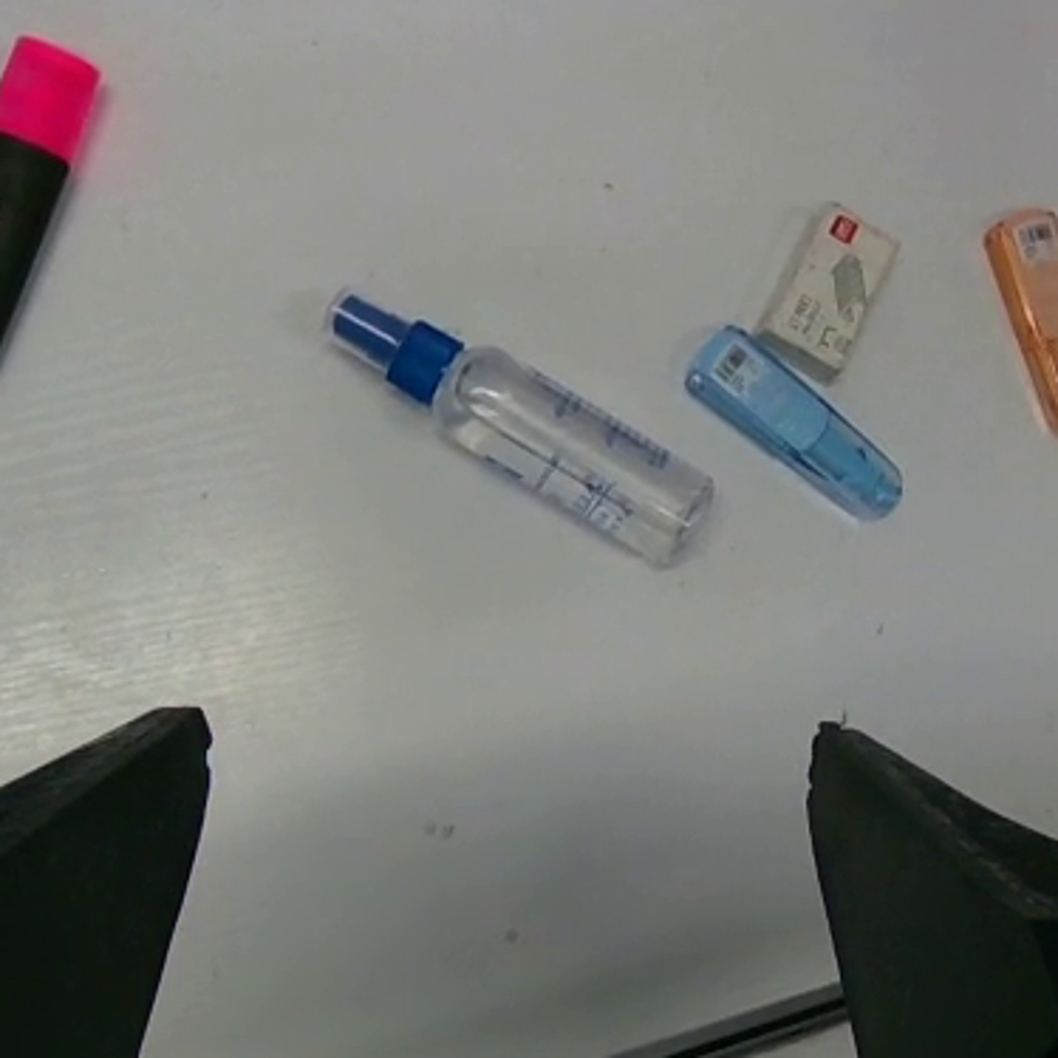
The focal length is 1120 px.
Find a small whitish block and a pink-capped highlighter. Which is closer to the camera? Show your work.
Small whitish block: pixel (844, 256), depth ≈ 37.4 cm
Pink-capped highlighter: pixel (21, 154), depth ≈ 32.3 cm
Comparison: 32.3 < 37.4
Closer: pink-capped highlighter
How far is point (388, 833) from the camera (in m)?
0.341
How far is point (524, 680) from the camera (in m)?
0.354
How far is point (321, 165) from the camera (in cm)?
35.7
